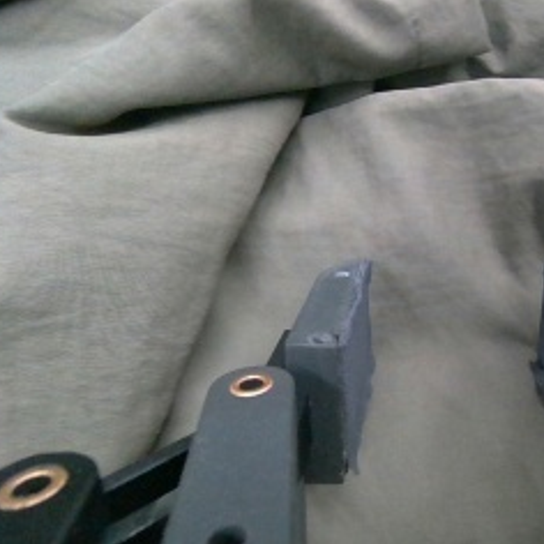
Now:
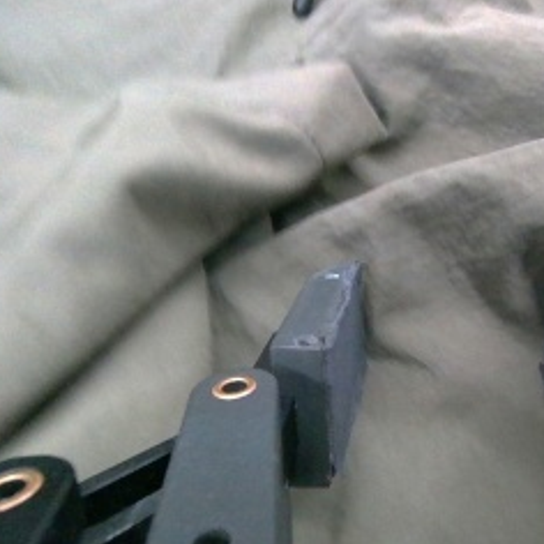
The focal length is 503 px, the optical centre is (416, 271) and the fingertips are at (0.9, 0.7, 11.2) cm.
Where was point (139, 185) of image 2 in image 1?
out of view
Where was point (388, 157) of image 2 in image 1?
out of view
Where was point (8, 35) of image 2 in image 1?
out of view
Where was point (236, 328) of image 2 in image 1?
[450, 14]
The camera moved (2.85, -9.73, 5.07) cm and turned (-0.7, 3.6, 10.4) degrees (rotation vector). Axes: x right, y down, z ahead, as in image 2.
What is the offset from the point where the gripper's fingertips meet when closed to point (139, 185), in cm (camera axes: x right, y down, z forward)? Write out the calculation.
Match in image 1: out of view, so can't triangulate
Estimated depth ≈ 10.2 cm
Right of the camera = (x - centre x) · depth / focal length = (139 - 416) · 10.2 / 503 = -5.6 cm
Down from the camera = (y - centre y) · depth / focal length = (185 - 271) · 10.2 / 503 = -1.7 cm
From the fingertips = (right, down, depth) - fingertips = (-5.6, -1.7, 10.2) - (0.9, 0.7, 11.2) = (-6.5, -2.4, -1.0) cm
Between the fingers? no
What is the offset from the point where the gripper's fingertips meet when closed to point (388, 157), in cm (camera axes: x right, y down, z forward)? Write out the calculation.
Match in image 1: out of view, so can't triangulate
Estimated depth ≈ 13.8 cm
Right of the camera = (x - centre x) · depth / focal length = (388 - 416) · 13.8 / 503 = -0.8 cm
Down from the camera = (y - centre y) · depth / focal length = (157 - 271) · 13.8 / 503 = -3.1 cm
From the fingertips = (right, down, depth) - fingertips = (-0.8, -3.1, 13.8) - (0.9, 0.7, 11.2) = (-1.7, -3.8, 2.6) cm
Between the fingers? no
